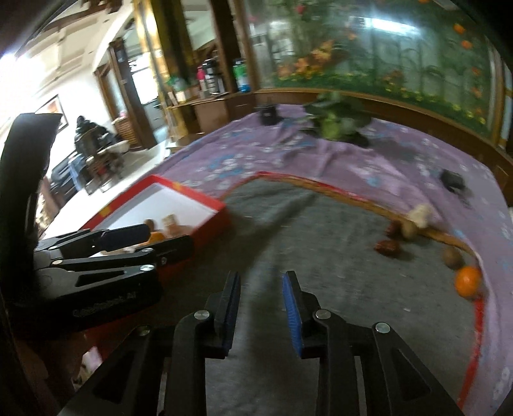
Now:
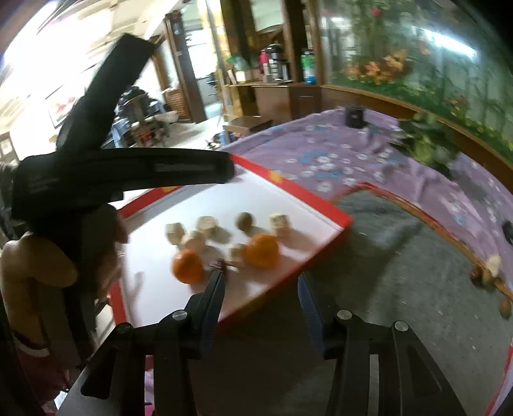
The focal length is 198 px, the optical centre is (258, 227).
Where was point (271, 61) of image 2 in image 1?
[207, 76]
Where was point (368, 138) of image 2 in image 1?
[279, 131]
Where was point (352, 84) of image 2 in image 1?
[284, 84]
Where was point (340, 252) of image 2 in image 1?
[223, 236]
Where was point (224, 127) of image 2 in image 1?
[170, 149]
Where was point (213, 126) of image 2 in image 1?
[163, 150]
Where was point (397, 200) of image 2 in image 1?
[290, 179]
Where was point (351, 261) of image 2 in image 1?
[232, 242]
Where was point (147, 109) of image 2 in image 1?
[99, 142]
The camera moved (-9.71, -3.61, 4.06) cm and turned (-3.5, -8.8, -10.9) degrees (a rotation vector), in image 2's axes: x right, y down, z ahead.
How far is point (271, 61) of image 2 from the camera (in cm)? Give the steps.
Match in image 1: (207, 76)
Lens distortion: too large to triangulate
Estimated depth ≈ 133.9 cm
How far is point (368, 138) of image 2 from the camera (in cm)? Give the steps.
Match in image 1: (279, 131)
Lens distortion: too large to triangulate
Estimated depth ≈ 40.0 cm
